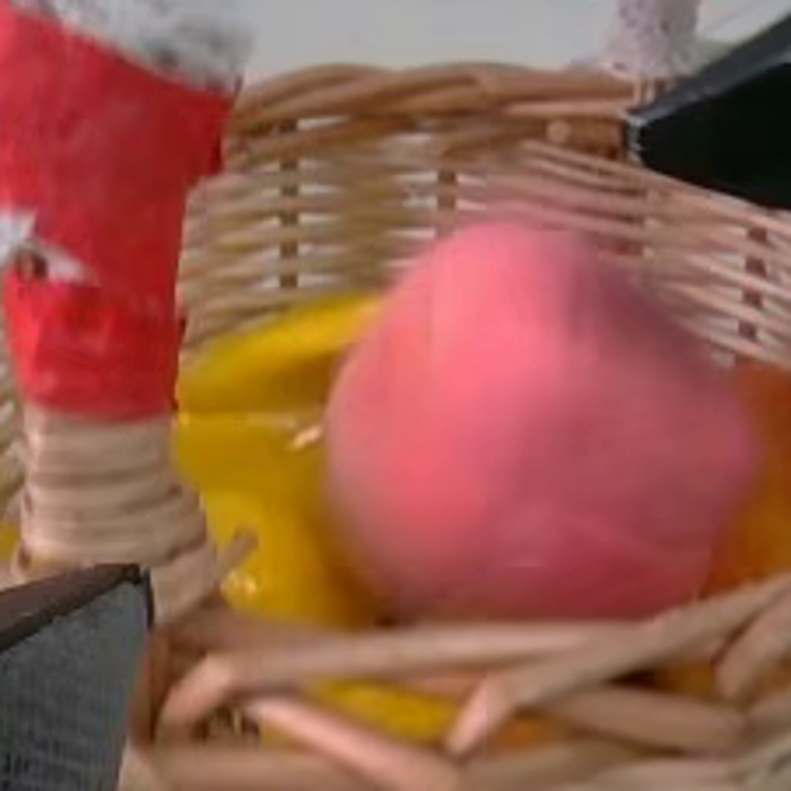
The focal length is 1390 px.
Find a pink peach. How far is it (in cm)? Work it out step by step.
Position in the image: (530, 425)
Opposite edges: (323, 418), (750, 418)
Apparent size = 750 - 323 = 427 px
Physical size ≈ 6.9 cm
Distance = focal length · physical size / apparent size = 1390 · 6.9 / 427 = 22.5 cm
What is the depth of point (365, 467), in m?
0.221
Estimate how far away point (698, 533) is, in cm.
21.6
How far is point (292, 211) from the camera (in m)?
0.307
